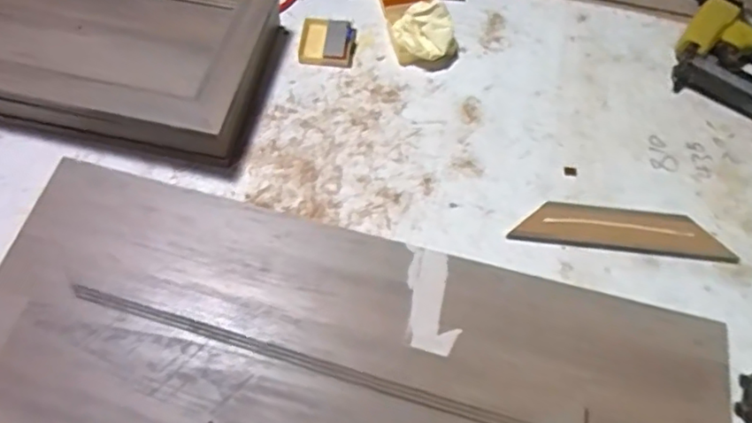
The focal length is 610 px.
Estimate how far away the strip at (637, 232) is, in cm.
65.1
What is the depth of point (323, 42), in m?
0.794
